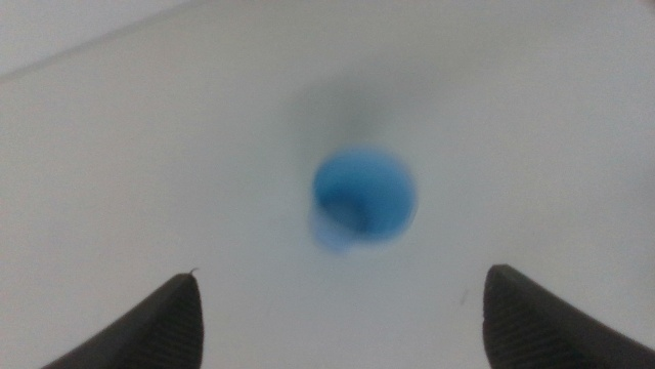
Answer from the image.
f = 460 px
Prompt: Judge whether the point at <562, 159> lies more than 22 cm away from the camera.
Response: Yes.

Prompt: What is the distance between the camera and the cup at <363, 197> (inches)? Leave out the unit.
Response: 15.1

